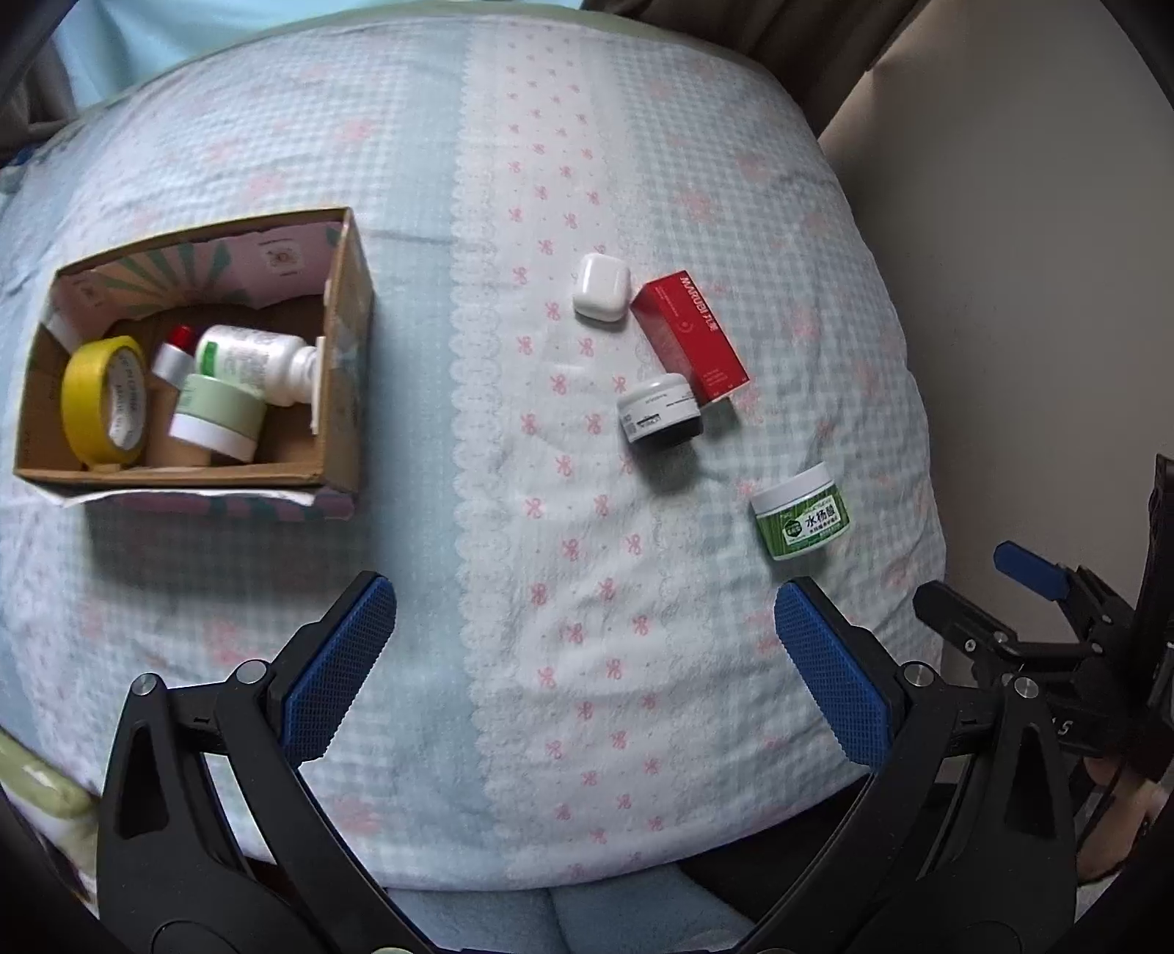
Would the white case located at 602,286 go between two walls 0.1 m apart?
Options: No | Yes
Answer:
Yes
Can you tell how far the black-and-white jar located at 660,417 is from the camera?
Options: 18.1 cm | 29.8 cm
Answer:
29.8 cm
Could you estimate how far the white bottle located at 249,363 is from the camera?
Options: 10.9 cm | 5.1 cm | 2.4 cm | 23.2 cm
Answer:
23.2 cm
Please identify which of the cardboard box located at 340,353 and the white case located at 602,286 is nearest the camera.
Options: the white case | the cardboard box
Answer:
the cardboard box
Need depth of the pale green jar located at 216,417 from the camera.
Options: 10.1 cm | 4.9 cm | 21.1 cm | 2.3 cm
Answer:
21.1 cm
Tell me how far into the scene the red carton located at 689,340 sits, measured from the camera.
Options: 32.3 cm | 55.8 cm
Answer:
32.3 cm
